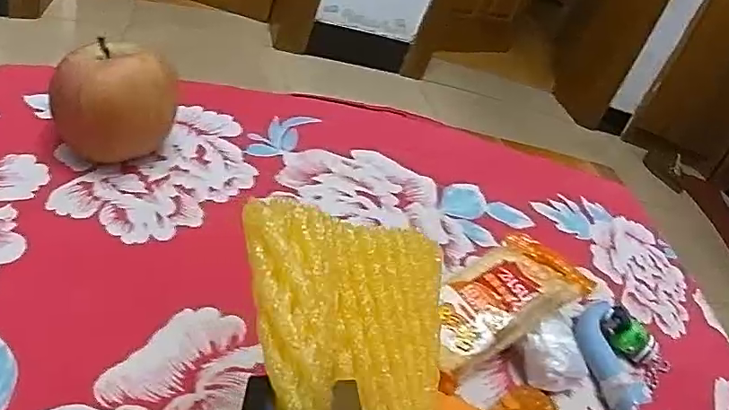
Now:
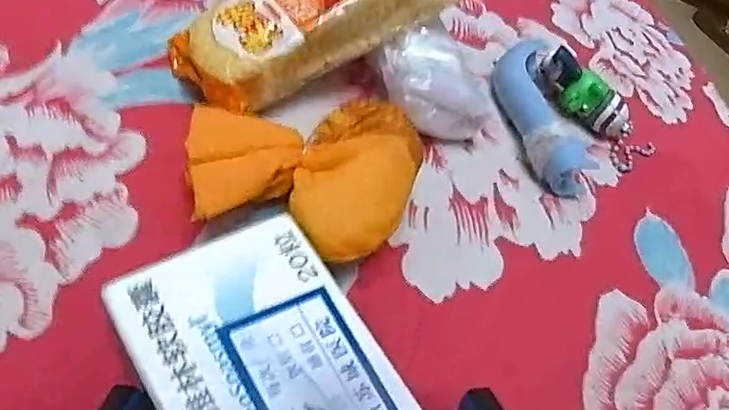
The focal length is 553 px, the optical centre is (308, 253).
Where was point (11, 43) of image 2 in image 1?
[237, 309]
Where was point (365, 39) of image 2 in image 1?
[520, 331]
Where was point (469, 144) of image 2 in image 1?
[569, 393]
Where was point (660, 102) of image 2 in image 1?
[668, 321]
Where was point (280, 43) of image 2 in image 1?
[479, 343]
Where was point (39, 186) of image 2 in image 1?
out of view
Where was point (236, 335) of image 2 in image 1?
out of view
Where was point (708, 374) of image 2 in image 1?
out of view
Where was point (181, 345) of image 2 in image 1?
out of view
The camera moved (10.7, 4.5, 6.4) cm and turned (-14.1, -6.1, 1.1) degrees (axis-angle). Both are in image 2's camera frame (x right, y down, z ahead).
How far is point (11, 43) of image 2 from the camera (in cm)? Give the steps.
In image 1: (237, 309)
Lens distortion: too large to triangulate
Depth: about 17.7 cm
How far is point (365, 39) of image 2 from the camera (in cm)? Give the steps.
In image 1: (520, 331)
Lens distortion: too large to triangulate
Depth: about 17.1 cm
